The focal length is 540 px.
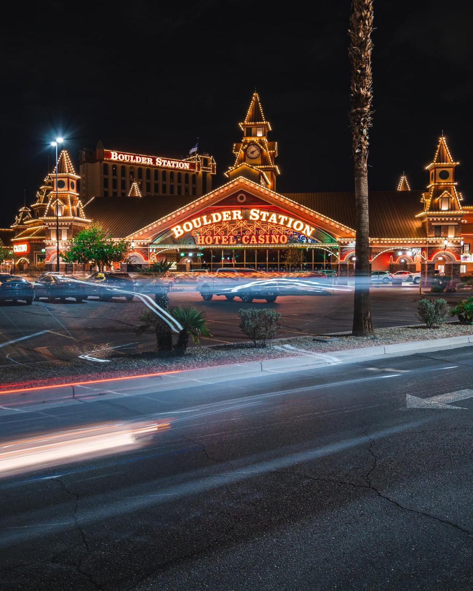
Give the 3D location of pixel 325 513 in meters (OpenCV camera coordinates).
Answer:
(0.73, 1.80, 4.45)

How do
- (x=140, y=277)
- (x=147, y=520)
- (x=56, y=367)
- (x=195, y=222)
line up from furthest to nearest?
1. (x=195, y=222)
2. (x=140, y=277)
3. (x=56, y=367)
4. (x=147, y=520)

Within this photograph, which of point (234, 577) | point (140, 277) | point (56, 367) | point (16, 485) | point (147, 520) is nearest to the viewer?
point (234, 577)

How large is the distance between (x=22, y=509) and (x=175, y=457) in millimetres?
1693

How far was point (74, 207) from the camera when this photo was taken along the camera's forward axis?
54781mm

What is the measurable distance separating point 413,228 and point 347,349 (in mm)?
43951

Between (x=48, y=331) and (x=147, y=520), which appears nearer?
(x=147, y=520)

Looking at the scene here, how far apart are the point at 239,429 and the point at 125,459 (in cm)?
165

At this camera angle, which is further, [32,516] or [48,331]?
[48,331]

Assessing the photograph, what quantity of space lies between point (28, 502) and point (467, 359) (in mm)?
10253

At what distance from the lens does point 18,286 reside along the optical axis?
1025 inches

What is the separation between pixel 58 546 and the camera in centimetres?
397

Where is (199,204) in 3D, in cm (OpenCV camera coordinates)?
(-341, -833, 4950)

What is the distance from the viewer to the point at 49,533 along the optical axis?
4.16 metres

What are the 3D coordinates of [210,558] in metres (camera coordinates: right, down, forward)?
(-0.18, 1.84, 3.75)

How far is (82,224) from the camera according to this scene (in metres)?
55.2

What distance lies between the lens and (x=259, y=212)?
48.8 metres

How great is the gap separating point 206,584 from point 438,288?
37344mm

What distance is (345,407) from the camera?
789 centimetres

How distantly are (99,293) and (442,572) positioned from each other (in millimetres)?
27822

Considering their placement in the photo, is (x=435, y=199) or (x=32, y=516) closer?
(x=32, y=516)

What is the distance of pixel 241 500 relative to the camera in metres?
4.70

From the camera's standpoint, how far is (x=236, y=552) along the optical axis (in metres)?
3.83
